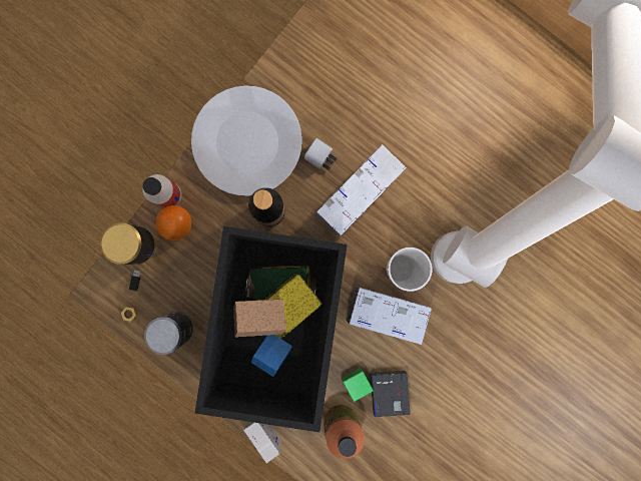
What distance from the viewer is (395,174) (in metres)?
1.121

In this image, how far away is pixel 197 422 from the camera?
194.0cm

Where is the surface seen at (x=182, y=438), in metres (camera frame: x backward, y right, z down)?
(-1.936, -0.437, 0.628)

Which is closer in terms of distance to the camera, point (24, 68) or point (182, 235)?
point (182, 235)

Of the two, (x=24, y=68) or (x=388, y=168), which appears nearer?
(x=388, y=168)

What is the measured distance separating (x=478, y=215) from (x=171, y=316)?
0.616 meters

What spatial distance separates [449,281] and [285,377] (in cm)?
36.3

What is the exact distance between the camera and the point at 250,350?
3.895ft

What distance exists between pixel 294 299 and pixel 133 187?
1.096 m

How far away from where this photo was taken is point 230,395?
1.078 m

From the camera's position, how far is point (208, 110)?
118.6cm

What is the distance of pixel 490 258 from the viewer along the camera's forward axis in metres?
0.991

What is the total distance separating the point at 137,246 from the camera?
1.081 metres

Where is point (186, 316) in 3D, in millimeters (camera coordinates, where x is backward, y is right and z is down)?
(-1180, -259, 146)

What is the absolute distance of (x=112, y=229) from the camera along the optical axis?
108.1 centimetres

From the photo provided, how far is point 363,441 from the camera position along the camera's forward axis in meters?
1.074

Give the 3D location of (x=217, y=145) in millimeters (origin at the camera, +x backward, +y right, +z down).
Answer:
(-1199, -201, -186)

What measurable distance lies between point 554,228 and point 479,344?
42.7 cm

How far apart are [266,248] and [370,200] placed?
0.226 m

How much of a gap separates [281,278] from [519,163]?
522 millimetres
